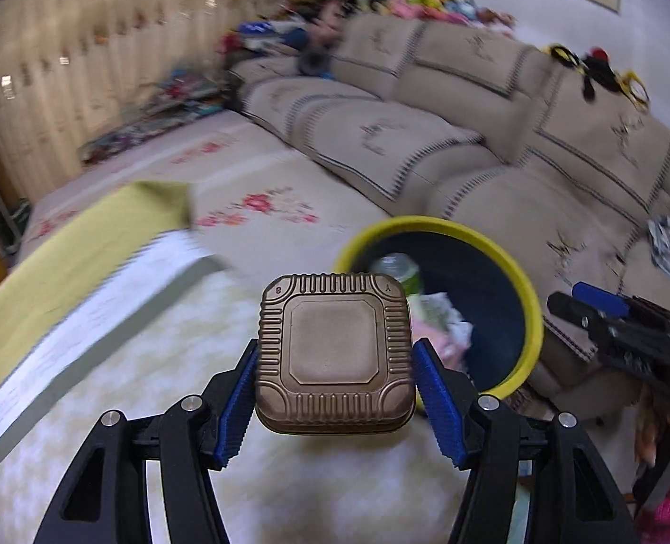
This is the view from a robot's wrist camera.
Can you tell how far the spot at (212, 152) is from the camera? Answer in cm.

Looks like 146.5 cm.

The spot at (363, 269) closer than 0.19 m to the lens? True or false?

False

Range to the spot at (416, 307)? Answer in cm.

30.0 cm.

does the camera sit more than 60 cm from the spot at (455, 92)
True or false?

True

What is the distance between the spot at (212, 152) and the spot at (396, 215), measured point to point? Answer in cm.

Close to 112.6 cm.

